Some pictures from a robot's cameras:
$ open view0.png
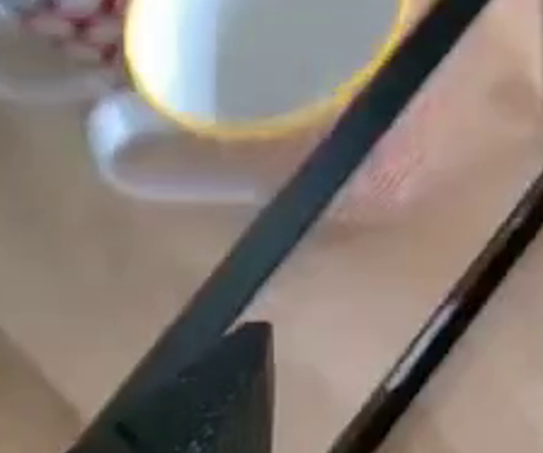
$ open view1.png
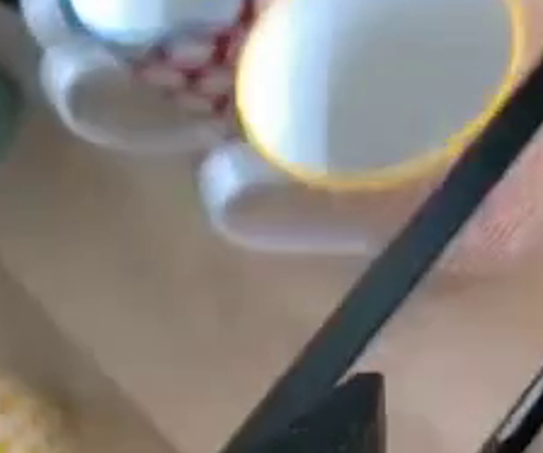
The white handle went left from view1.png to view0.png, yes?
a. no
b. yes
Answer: b
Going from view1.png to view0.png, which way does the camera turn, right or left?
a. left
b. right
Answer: b
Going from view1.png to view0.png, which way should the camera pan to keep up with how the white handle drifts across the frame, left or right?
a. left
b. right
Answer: a
